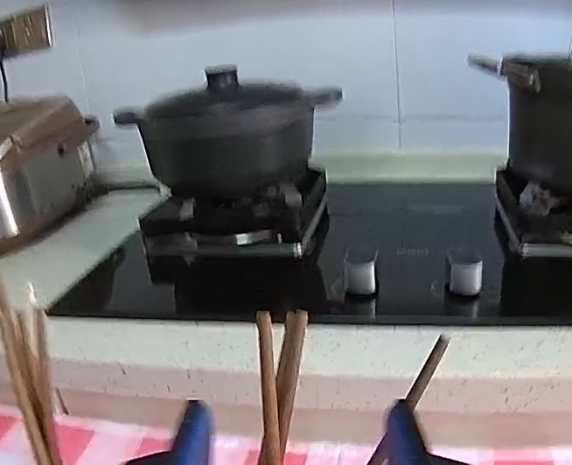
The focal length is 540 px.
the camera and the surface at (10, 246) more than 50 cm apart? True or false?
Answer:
true
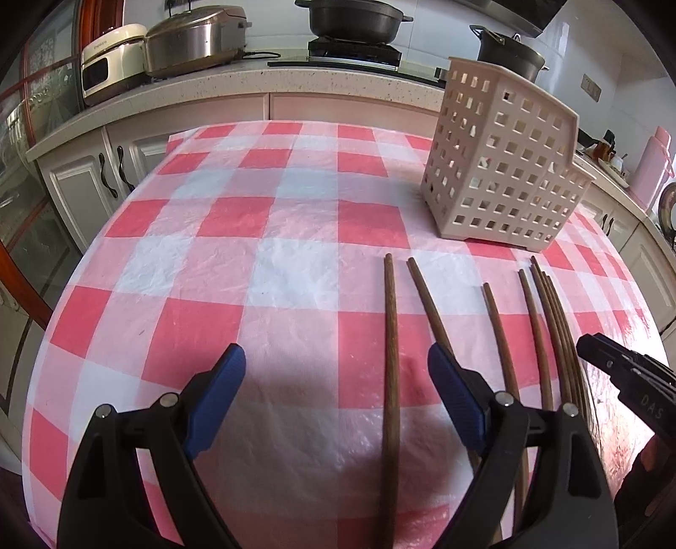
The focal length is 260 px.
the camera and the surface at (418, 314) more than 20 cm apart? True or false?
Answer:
false
